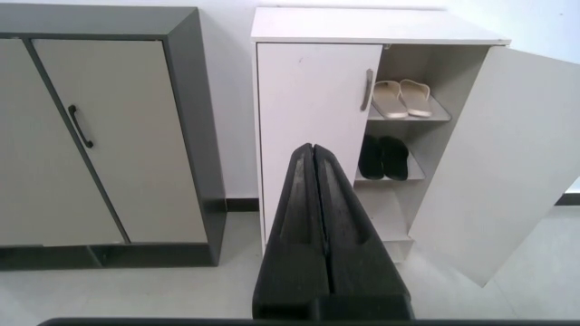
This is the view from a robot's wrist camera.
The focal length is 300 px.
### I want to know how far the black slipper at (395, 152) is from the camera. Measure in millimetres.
Approx. 896 millimetres.

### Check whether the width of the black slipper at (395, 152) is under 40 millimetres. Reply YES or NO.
NO.

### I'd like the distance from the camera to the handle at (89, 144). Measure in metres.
Approx. 0.677 metres.

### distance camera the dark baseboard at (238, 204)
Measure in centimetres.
Approx. 116.3 centimetres.

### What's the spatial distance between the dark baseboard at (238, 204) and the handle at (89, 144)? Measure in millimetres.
Approx. 582 millimetres.

